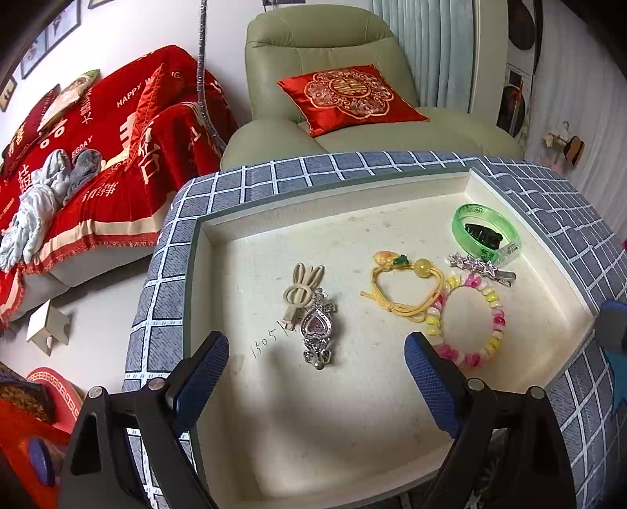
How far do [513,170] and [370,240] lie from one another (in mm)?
343

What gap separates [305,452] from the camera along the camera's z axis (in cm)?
10.2

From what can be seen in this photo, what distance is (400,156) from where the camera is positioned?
29.9 centimetres

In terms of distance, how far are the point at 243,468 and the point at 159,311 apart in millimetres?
132

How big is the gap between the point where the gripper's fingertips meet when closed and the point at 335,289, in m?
0.043

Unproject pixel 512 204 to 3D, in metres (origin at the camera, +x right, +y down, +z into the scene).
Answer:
(0.196, -0.063, 0.178)

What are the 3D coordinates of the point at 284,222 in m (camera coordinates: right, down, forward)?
(-0.028, -0.040, 0.210)

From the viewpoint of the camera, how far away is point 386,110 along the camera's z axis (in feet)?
2.105

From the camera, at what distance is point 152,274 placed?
188 millimetres

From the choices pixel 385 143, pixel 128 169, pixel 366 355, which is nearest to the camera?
pixel 366 355

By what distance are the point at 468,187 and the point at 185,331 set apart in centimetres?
30.1

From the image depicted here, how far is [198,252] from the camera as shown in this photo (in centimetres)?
17.0

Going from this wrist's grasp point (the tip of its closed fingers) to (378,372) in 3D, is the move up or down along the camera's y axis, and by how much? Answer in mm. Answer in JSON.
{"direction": "down", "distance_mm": 26}

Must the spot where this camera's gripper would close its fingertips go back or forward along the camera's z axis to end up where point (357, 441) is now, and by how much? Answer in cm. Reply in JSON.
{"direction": "back", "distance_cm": 2.7}

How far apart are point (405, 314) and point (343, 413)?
0.235ft

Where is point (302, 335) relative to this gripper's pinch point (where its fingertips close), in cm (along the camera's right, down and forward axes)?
(-0.8, 0.7, 1.6)

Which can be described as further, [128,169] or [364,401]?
[128,169]

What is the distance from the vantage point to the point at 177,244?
209 mm

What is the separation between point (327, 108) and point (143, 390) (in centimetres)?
79.0

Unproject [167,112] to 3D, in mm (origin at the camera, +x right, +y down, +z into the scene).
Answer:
(-431, -450, 492)

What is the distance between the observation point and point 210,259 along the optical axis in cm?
18.8

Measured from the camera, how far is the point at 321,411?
0.117 metres

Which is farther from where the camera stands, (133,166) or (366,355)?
(133,166)

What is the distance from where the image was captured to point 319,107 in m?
0.644

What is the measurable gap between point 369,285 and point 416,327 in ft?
0.146

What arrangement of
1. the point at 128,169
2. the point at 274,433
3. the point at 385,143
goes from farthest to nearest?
1. the point at 128,169
2. the point at 385,143
3. the point at 274,433

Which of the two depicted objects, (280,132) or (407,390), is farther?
(280,132)
